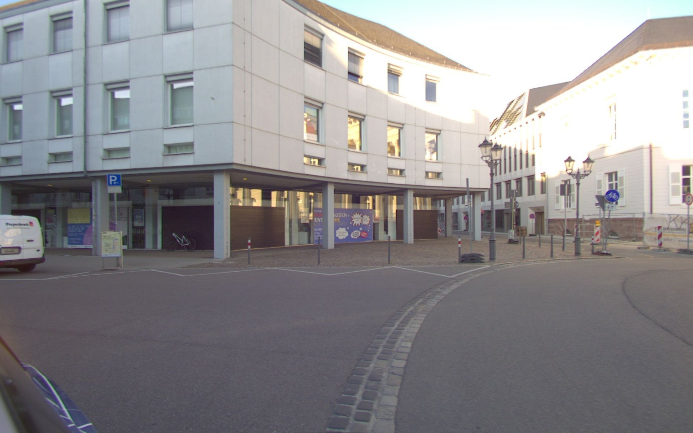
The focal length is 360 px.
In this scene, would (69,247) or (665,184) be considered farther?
(665,184)

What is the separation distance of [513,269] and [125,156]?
52.7ft

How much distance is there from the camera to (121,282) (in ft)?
29.5

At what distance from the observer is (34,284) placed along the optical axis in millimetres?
8895

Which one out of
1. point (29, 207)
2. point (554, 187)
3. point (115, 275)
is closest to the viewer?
point (115, 275)

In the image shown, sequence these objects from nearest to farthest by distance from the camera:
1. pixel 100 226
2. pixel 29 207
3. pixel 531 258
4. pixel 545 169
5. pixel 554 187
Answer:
pixel 531 258
pixel 100 226
pixel 29 207
pixel 554 187
pixel 545 169

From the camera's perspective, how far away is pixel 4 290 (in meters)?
7.99

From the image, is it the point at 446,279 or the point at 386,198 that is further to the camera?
the point at 386,198

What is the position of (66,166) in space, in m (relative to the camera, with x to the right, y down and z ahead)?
(-12.37, -2.15, 16.21)

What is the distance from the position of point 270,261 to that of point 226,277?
4025 mm

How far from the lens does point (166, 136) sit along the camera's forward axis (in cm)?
1477

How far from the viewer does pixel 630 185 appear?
1049 inches

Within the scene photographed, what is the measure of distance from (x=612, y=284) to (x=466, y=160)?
17.8 meters

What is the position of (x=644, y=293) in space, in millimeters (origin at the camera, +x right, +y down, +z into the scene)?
(5996, 1492, 7108)

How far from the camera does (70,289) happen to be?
8144mm

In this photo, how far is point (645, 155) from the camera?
25.5 m

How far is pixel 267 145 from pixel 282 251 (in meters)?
5.59

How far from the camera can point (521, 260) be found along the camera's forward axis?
1423 centimetres

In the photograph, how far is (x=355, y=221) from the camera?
78.7 ft

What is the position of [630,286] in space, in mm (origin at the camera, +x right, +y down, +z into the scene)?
(6317, 1510, 7855)

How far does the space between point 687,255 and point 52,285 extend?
25.0 m

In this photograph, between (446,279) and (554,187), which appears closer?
(446,279)

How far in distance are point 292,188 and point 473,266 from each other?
38.2ft
